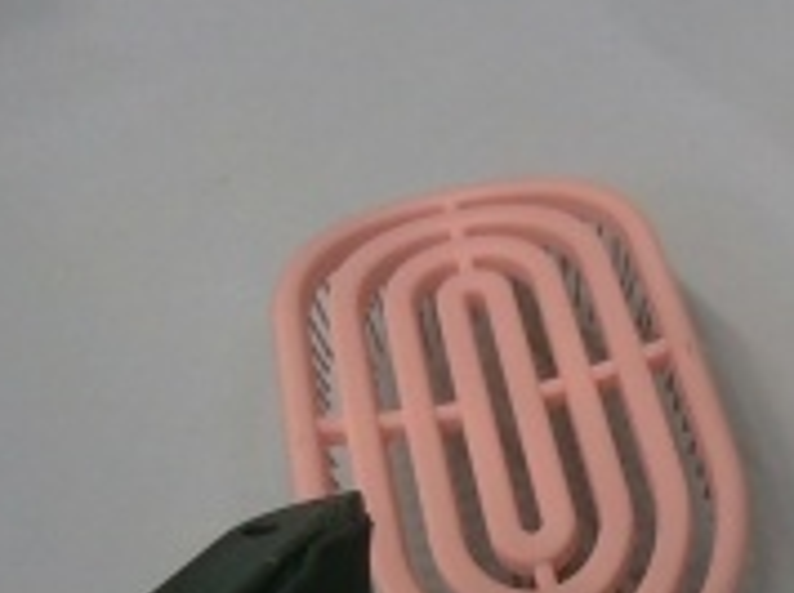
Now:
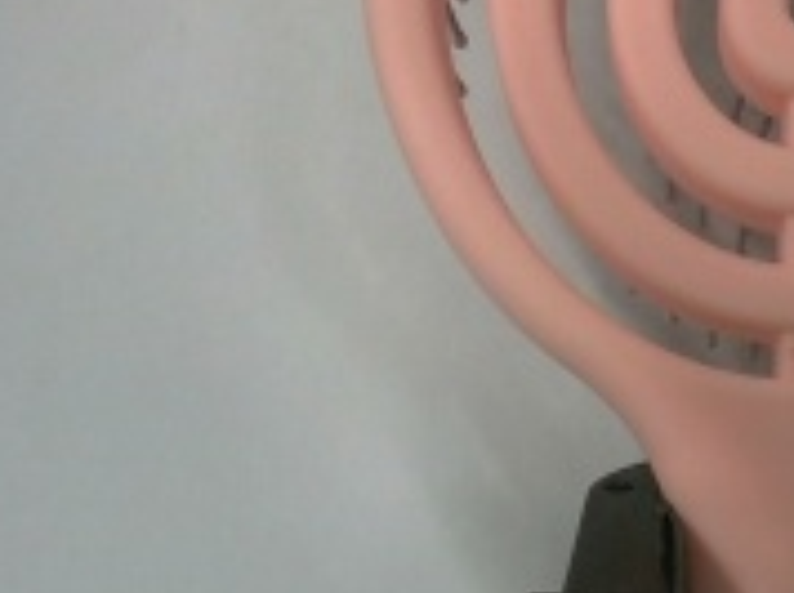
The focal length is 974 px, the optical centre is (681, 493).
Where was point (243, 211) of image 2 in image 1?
out of view
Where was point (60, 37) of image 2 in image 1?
[114, 510]
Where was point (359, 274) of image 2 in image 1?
out of view
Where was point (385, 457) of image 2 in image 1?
out of view
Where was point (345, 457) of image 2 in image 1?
out of view
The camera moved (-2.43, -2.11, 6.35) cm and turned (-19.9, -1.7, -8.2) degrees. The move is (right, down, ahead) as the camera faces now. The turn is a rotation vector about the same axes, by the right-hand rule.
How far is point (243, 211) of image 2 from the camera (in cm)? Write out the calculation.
Match in image 1: out of view, so can't triangulate
Depth ≈ 12.2 cm
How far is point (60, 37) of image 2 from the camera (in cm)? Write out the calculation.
Match in image 1: (114, 510)
Lens distortion: small
Corrected for the turn = (114, 510) rotated by (19.9, 1.7, 8.2) degrees = (142, 77)
Shift in x = 142 − 60 = 82 px
Pixels from centre = 142 − 681 = -539 px
Depth = (focal length × move right − pixels from centre × move ahead) / shift = (974 × (-2.43) − (-539) × 6.35) / 82 = (-2366.82 − (-3422.65)) / 82 = 1055.83 / 82 = 12.9 cm
